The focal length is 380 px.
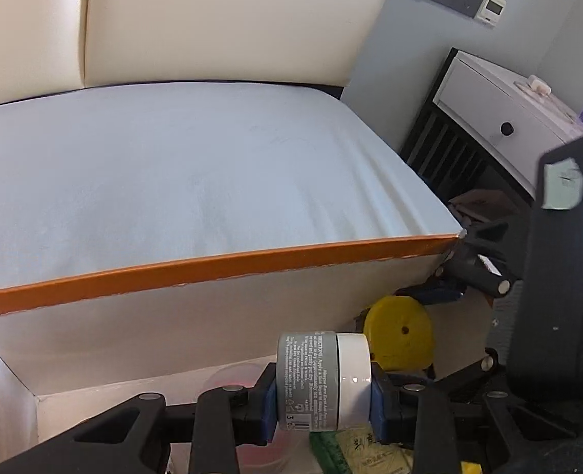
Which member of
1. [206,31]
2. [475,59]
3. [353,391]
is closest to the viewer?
[353,391]

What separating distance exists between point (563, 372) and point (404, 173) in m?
0.453

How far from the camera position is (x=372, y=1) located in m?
0.535

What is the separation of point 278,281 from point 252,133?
0.315 m

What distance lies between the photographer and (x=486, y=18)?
28.19 inches

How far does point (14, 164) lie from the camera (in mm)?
344

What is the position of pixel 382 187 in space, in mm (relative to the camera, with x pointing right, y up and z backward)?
(109, 62, -453)

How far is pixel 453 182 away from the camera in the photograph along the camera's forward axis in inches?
43.45

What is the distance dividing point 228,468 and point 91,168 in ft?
1.250

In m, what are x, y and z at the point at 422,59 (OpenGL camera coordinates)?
(0.283, 0.411, -0.766)

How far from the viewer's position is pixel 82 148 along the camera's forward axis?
38.4 cm

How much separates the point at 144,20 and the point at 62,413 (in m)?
0.482

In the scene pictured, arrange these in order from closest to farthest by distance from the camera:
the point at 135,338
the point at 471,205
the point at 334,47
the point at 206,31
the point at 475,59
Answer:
the point at 135,338, the point at 206,31, the point at 334,47, the point at 475,59, the point at 471,205

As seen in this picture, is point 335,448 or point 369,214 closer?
point 335,448

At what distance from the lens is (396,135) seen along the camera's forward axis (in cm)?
91.9

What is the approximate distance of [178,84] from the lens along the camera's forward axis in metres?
0.534

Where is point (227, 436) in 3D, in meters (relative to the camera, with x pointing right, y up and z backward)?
(-0.015, -0.043, -0.074)

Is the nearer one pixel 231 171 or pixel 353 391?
pixel 353 391

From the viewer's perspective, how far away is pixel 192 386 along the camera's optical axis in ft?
0.780

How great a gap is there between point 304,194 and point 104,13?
1.245 ft

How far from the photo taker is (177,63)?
0.515 meters

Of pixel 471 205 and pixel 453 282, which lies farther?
pixel 471 205

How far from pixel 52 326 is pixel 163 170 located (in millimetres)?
249
